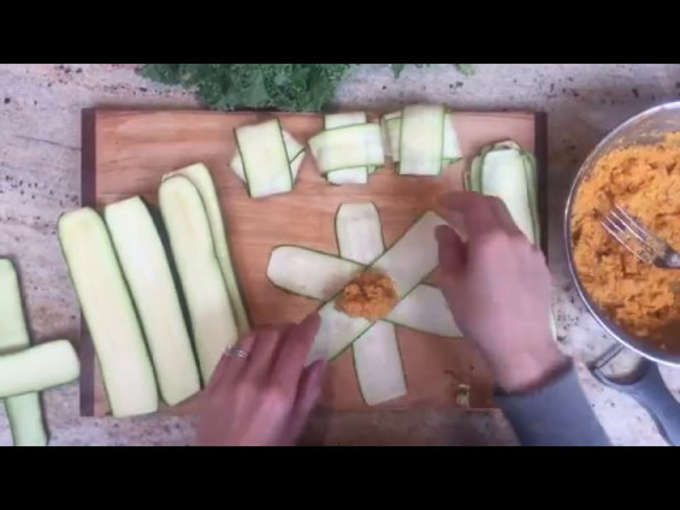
The wooden cutting board length? Answer: 40.1 centimetres
What's the wooden cutting board's width? Answer: 28.5 centimetres
Work out how long the zucchini located at (108, 313) is. Answer: 18.5 centimetres
how far is the wooden cutting board located at (293, 224) from the zucchini located at (108, 313) in real life Answer: 17.9 centimetres
I'm about to grab the zucchini located at (108, 313). How wide is it? Answer: 4.4 centimetres
What is the depth value of the zucchini located at (108, 313)? Answer: 101.5 centimetres
